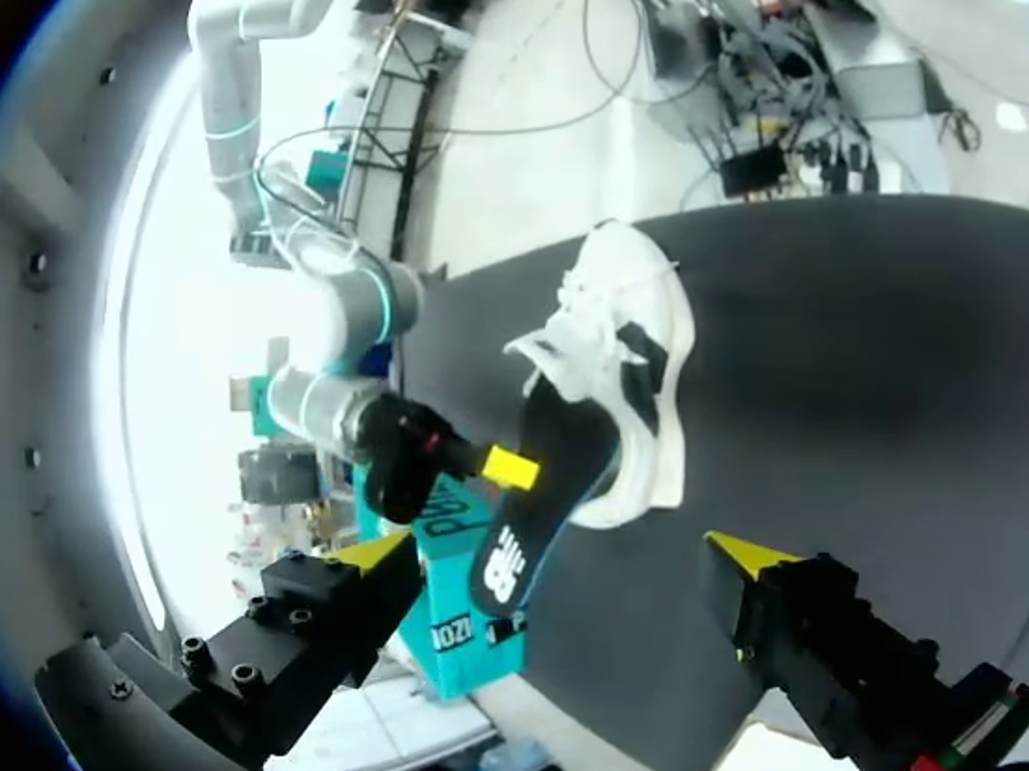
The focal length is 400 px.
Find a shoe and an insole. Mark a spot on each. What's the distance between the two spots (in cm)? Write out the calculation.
Shoe: pixel (617, 344), depth ≈ 33.0 cm
Insole: pixel (570, 437), depth ≈ 31.5 cm
Offset across the image ≈ 8.7 cm
Depth offset = 33.0 − 31.5 = 1.5 cm
Total distance = √(offset across the image² + depth offset²) = √(8.7² + 1.5²) = 8.8 cm
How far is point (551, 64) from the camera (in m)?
1.669
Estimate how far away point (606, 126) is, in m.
1.381
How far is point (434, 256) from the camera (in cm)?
257.8
